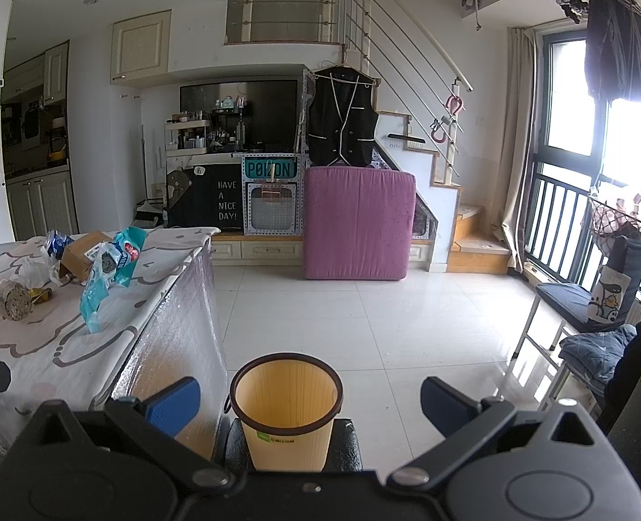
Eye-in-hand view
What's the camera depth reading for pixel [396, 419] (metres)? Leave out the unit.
1.24
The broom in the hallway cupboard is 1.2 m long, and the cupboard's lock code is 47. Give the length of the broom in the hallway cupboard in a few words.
1.2 m
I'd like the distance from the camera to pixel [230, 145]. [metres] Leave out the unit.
2.34
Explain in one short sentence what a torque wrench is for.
It tightens a bolt or nut to a set torque.
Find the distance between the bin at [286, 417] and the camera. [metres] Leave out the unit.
0.87
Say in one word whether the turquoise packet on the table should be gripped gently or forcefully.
Gently
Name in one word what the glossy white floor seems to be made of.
Tile
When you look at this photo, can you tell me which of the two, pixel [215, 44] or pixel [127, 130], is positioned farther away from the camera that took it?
pixel [127, 130]
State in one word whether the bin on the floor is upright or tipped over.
Upright
